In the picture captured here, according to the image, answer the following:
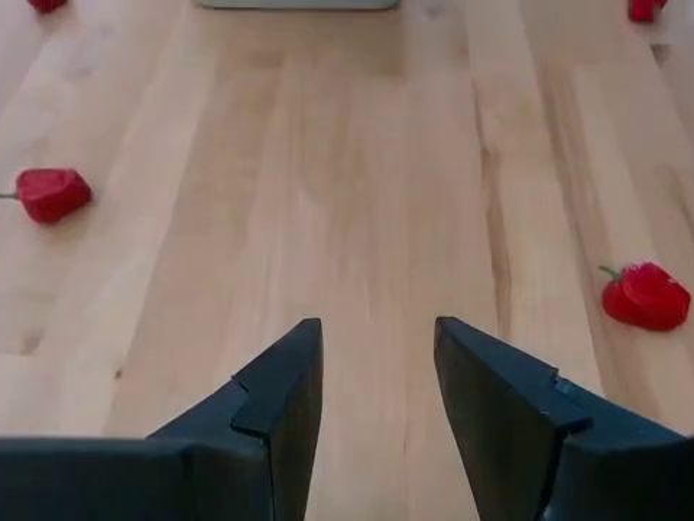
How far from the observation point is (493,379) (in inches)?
2.98

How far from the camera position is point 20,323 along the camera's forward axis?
0.235 metres

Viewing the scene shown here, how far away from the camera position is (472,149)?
12.08 inches

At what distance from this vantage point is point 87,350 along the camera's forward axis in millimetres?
228

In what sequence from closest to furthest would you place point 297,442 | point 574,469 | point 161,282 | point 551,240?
point 574,469, point 297,442, point 161,282, point 551,240

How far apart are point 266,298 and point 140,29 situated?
267mm

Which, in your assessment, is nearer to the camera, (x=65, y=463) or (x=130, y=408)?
(x=65, y=463)

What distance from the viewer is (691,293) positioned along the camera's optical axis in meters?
0.255

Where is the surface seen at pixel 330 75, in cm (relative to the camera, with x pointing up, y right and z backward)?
(13.4, -1.2, -34.2)

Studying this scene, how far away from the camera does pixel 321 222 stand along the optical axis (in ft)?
0.896

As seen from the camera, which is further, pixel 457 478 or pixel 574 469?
pixel 457 478

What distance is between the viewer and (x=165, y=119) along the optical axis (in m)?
0.315

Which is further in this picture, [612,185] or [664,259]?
[612,185]

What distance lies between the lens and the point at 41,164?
29.1 cm

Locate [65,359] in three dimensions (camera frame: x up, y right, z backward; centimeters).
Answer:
(-4.9, -13.9, -22.5)

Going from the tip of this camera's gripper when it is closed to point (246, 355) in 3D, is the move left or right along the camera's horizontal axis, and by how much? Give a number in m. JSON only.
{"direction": "left", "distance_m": 0.057}

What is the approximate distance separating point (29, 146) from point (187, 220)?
12.9 centimetres

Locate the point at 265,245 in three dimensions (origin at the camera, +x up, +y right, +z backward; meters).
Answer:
(0.009, -0.046, -0.264)

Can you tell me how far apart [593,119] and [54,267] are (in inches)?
13.88

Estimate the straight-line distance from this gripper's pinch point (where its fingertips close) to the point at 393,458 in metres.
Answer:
0.119

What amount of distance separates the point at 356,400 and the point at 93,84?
292 millimetres

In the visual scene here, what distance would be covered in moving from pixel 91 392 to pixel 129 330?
3.4 centimetres

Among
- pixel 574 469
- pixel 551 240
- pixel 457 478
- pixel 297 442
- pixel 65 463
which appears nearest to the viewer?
pixel 65 463

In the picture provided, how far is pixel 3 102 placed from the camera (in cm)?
32.1

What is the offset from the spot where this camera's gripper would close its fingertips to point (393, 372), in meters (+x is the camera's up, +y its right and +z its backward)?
(-0.034, 0.016, -0.118)

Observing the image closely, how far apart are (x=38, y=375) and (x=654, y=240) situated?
13.29 inches

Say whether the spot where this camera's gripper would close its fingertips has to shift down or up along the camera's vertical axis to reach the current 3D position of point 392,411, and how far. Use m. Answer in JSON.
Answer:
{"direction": "down", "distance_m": 0.050}
